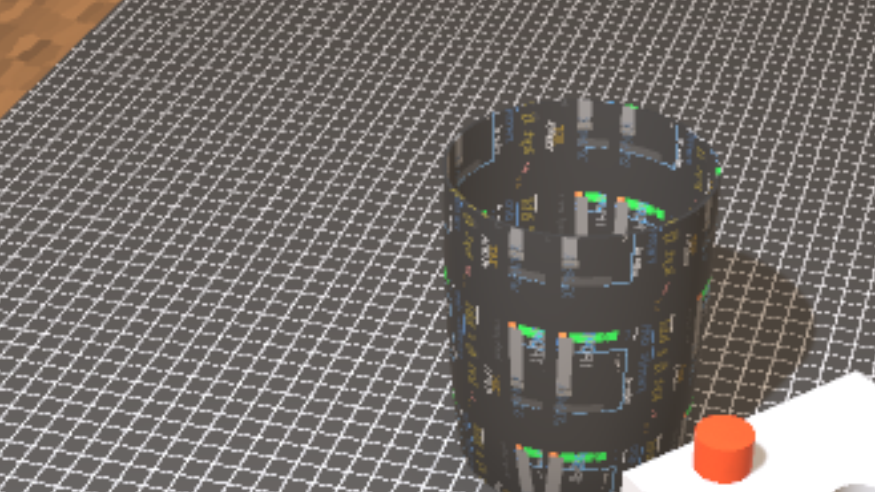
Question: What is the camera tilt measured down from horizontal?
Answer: 32 degrees

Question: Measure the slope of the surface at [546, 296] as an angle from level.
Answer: 89 degrees

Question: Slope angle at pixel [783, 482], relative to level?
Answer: 0 degrees

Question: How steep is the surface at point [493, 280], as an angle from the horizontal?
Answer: 89 degrees

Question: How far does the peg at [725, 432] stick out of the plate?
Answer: 20 millimetres

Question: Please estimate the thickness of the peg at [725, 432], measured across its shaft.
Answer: 29 millimetres

